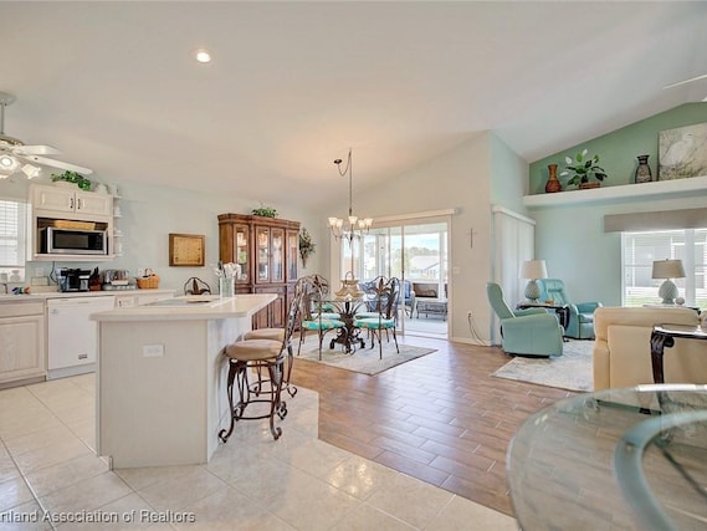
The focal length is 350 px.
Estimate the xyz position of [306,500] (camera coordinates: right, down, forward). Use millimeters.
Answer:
(-250, 1258, 1881)

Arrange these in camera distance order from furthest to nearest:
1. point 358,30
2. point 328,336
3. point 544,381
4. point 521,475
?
point 328,336 > point 544,381 > point 358,30 > point 521,475

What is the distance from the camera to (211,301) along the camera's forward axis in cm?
299

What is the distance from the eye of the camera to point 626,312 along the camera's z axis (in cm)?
294

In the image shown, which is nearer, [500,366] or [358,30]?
[358,30]

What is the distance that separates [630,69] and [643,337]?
151 inches

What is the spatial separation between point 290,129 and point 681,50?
16.9ft

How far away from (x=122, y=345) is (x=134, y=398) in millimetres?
351

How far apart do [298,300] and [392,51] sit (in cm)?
251

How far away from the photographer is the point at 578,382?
3695 mm

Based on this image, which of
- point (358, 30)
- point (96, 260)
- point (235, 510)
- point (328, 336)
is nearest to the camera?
point (235, 510)

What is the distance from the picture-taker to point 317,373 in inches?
164

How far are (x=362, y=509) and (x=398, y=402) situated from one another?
4.90 feet

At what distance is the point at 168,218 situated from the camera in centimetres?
548

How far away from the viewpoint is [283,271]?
6622mm

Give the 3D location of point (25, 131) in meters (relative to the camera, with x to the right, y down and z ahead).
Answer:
(-3.43, -1.41, 3.79)

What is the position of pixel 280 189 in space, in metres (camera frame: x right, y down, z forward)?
(-1.32, -1.38, 6.40)

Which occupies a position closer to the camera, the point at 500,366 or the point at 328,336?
the point at 500,366

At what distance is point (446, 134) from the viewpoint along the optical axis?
542 cm

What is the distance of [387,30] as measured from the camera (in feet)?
10.0

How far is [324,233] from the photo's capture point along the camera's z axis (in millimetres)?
7823

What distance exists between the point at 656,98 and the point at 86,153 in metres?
8.38

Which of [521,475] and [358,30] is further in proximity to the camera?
[358,30]
